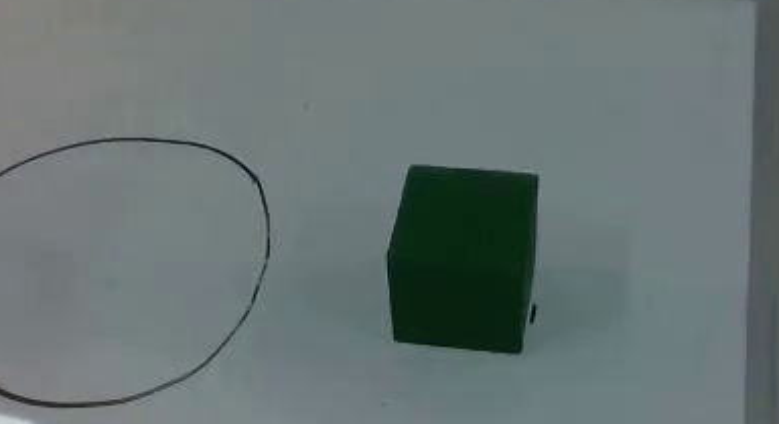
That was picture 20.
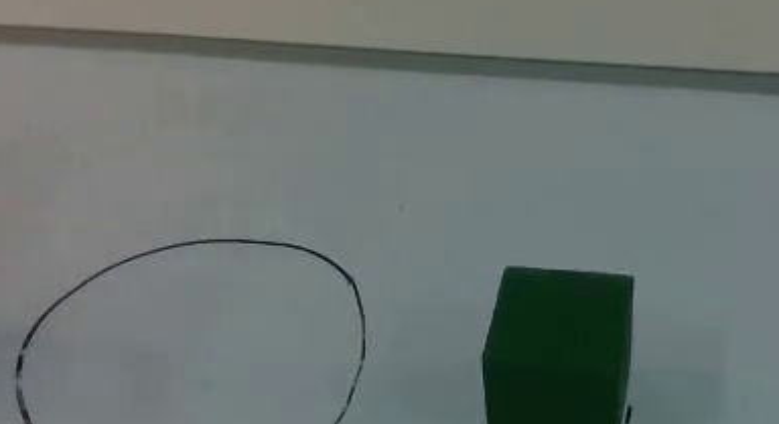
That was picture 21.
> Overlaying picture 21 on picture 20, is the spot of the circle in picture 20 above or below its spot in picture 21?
Above.
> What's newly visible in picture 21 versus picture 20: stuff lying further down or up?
Up.
